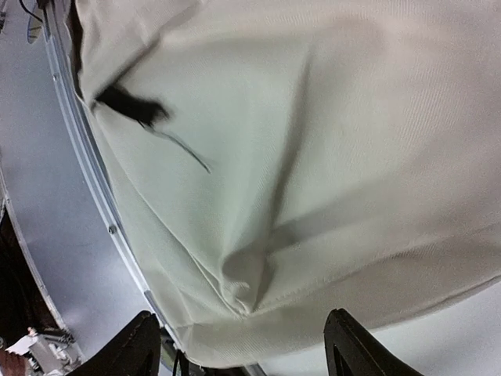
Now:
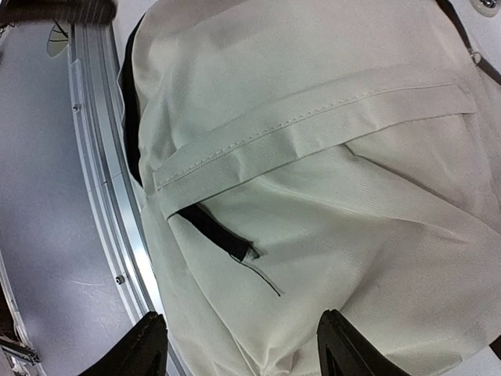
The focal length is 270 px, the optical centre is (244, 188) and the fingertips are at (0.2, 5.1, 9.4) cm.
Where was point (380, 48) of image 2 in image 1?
out of view
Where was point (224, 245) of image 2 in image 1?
[133, 113]
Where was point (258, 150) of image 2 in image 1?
[157, 6]
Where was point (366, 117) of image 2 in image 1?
out of view
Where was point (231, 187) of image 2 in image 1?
[141, 55]
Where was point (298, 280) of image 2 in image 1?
[221, 136]
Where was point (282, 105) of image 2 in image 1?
out of view
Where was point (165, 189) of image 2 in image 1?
[88, 84]
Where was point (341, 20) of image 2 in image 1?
out of view
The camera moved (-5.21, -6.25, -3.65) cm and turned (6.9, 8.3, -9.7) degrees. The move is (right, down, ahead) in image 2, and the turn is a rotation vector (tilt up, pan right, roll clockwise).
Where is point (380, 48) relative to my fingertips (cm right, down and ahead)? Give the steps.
Match in image 1: out of view, so can't triangulate
Estimated depth ≈ 13.7 cm
Right of the camera ≈ 8.4 cm
Down from the camera ≈ -8.7 cm
From the fingertips = (right, down, depth) − fingertips = (8.4, -8.7, 13.7) − (0.2, 5.1, 9.4) = (8.2, -13.8, 4.3) cm
Between the fingers? no
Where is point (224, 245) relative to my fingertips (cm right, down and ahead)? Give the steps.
Match in image 1: (133, 113)
Lens distortion: significant, but it mostly cancels in the depth
Corrected for the turn = (133, 113) rotated by (-6.9, -8.3, 9.7) degrees = (101, 122)
Parallax in x = 101 − 224 = -123 px
Pixels from centre = 101 − 244 = -143 px
Depth = (focal length × move right − pixels from centre × move ahead) / parallax = (270 × (-5.21) − (-143) × (-3.65)) / (-123) = (-1406.7 − 521.95) / (-123) = -1928.65 / (-123) = 15.7 cm
Right of the camera = (x − centre x) × depth / focal length = (224 − 244) × 15.7 / 270 = -1.2 cm
Down from the camera = (y − centre y) × depth / focal length = (245 − 188) × 15.7 / 270 = 3.3 cm
From the fingertips = (right, down, depth) − fingertips = (-1.2, 3.3, 15.7) − (0.2, 5.1, 9.4) = (-1.4, -1.8, 6.3) cm
Between the fingers? no
